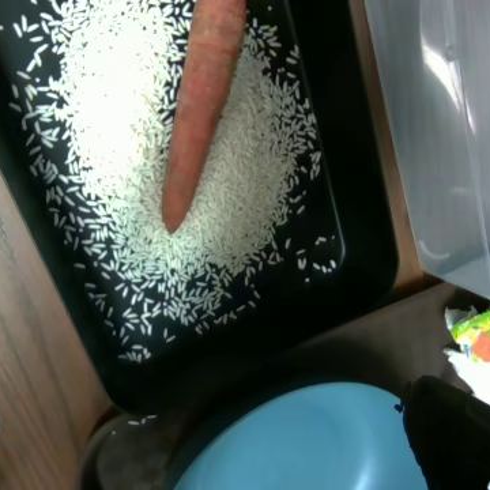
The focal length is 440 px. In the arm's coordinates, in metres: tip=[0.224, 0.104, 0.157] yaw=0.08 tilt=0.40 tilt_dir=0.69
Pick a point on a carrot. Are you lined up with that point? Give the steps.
Carrot: pixel (215, 38)
Spot straight below the gripper: (99, 240)
Gap right in the image ≈ 0.055 m
Gap up in the image ≈ 0.103 m
Image right, in the arm's axes = (cos(yaw), sin(yaw)) = (cos(0.08), sin(0.08)) = (0.997, 0.080)
Image up, in the arm's axes = (-sin(yaw), cos(yaw)) = (-0.080, 0.997)
Move = gap right × image right + gap up × image up = 0.055 × (0.997, 0.080) + 0.103 × (-0.080, 0.997) = (0.047, 0.107) m
Target = tip + move = (0.224, 0.104) + (0.047, 0.107) = (0.271, 0.211) m
Length of the move = √(0.047² + 0.107²) = 0.117 m
Lined up (within 0.02 m)? 0.117 ≥ 0.02, so no
